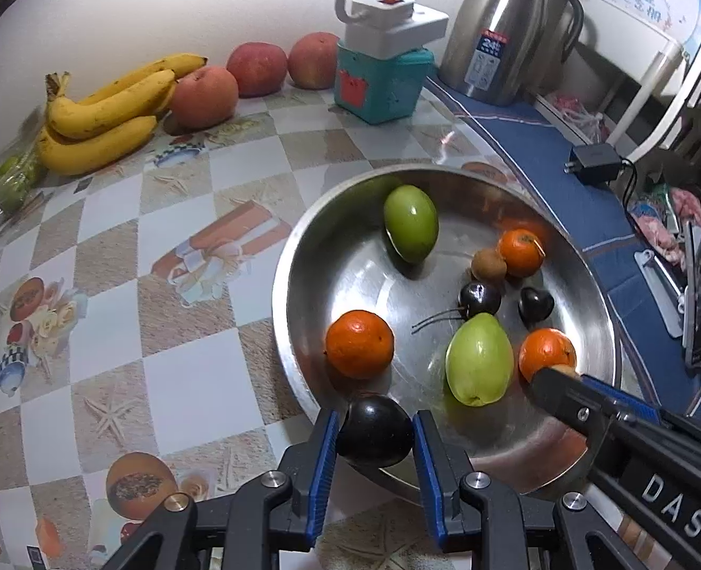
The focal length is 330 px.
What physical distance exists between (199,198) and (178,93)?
0.137 m

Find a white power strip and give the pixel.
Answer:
[392, 13]

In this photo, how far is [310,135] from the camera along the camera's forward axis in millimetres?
289

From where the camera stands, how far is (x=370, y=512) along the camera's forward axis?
5.46 inches

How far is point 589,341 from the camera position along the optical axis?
0.189 metres

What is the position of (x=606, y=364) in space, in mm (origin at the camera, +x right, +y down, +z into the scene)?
(177, 49, 168)

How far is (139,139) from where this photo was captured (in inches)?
10.40

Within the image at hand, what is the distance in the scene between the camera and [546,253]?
22.8 centimetres

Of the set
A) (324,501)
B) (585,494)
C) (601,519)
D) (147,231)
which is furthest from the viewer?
(147,231)

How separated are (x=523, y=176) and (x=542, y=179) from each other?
2.9 centimetres

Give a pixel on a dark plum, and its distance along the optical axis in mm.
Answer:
(375, 431), 103 mm

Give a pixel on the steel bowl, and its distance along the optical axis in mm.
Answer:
(292,299), 168 mm

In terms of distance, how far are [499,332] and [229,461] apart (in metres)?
0.164

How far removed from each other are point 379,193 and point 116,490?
26.0cm

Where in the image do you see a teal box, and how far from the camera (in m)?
(382, 87), 0.275 m

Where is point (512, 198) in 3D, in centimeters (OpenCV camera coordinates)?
(12.8, -7.4, 23.1)

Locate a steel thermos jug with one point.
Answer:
[506,39]

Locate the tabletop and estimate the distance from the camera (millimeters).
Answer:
(191, 362), 172 millimeters

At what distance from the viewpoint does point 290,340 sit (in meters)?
0.152

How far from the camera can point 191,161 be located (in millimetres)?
260

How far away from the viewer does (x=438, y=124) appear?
33.3 cm

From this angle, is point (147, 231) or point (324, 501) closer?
point (324, 501)

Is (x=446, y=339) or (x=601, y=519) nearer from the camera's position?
(x=601, y=519)
